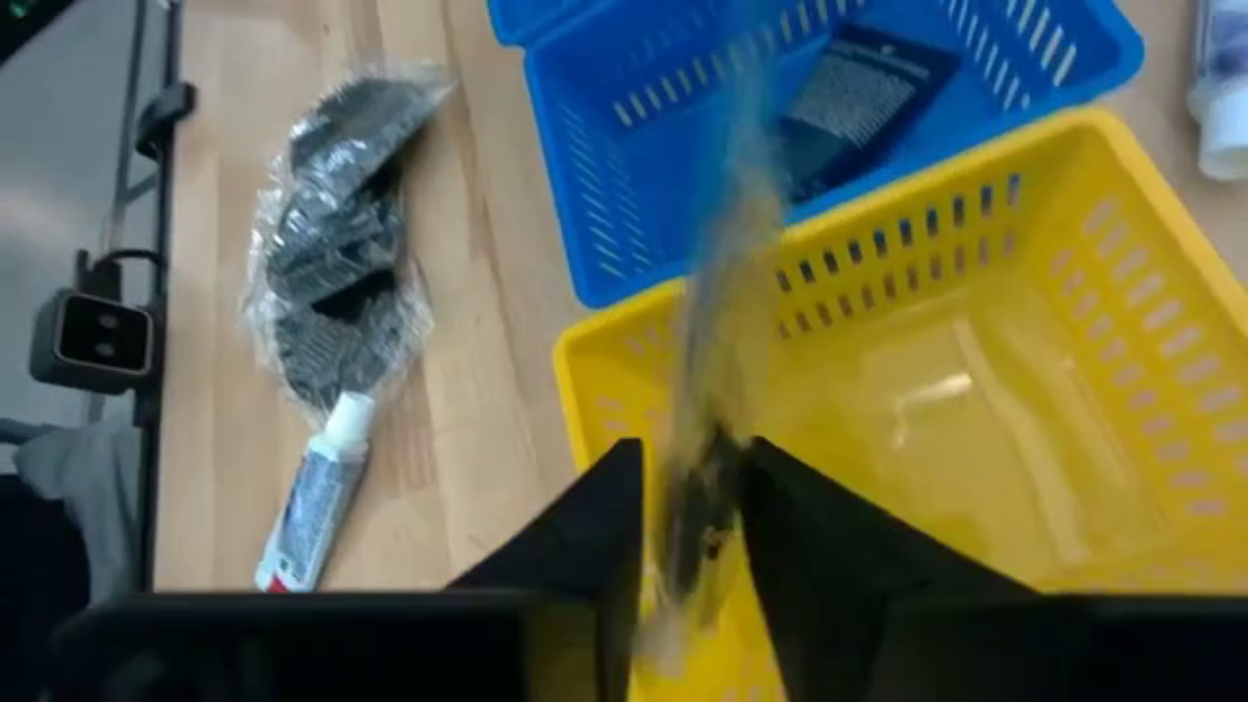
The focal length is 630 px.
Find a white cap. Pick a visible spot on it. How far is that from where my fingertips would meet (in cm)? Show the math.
Where the fingertips would meet: pixel (687, 461), depth ≈ 10.9 cm
White cap: pixel (348, 426), depth ≈ 27.0 cm
Ahead = object depth − fingertip depth = 27.0 − 10.9 = 16.1 cm
Right of the fingertips ≈ -13.0 cm
Down from the fingertips ≈ 1.2 cm
Distance = √(ahead² + right² + down²) = √(16.1² + (-13.0)² + 1.2²) = 20.7 cm
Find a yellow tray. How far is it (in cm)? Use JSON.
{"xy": [1003, 377], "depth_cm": 18.6}
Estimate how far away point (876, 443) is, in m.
0.196
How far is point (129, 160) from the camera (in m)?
2.233
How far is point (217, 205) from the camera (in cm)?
39.1
